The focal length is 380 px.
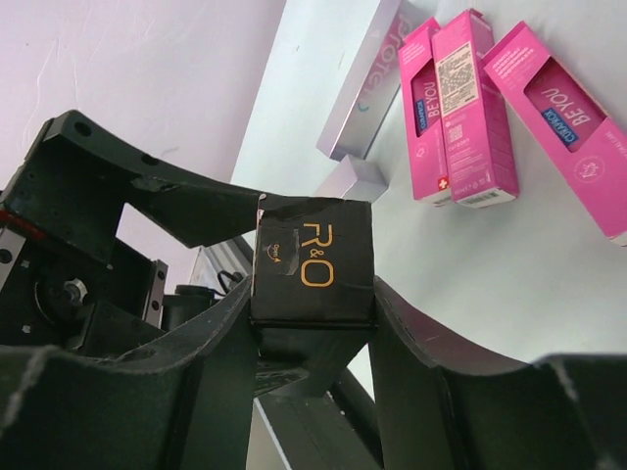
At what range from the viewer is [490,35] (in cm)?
31.4

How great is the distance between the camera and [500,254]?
11.46 inches

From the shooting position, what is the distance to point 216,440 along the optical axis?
8.1cm

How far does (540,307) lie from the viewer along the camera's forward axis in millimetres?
262

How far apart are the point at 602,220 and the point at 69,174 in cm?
28.1

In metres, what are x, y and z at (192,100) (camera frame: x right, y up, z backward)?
(-0.232, 0.254, -0.704)

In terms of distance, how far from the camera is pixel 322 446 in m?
0.422

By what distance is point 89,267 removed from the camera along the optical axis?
185 mm

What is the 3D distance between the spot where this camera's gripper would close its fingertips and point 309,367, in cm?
3.6

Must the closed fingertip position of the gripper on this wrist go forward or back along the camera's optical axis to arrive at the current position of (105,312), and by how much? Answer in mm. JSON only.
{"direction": "forward", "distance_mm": 24}

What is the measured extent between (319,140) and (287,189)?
14.5 cm

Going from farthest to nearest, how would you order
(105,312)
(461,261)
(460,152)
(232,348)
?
(461,261) > (460,152) > (105,312) > (232,348)

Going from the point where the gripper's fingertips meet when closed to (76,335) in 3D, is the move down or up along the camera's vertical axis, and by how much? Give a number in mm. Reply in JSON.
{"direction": "down", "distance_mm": 26}

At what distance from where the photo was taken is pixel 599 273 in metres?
0.237

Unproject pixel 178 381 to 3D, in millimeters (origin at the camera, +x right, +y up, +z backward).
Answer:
(-22, -23, -60)

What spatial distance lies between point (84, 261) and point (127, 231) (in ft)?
2.081

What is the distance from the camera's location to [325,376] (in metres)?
0.167

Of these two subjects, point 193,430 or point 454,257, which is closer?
point 193,430

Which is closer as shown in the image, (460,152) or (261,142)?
(460,152)

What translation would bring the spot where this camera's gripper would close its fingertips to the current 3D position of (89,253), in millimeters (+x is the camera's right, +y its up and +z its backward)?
(-105, 10, -27)

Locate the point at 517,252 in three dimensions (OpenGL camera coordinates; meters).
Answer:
(0.147, -0.011, -0.280)

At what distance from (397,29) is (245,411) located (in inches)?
14.82

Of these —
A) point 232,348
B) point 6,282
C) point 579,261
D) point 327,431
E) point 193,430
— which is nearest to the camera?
point 193,430

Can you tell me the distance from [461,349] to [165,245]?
80.9 centimetres

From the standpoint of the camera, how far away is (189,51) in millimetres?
668

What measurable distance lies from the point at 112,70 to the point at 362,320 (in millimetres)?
688

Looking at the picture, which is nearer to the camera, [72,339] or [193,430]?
[193,430]
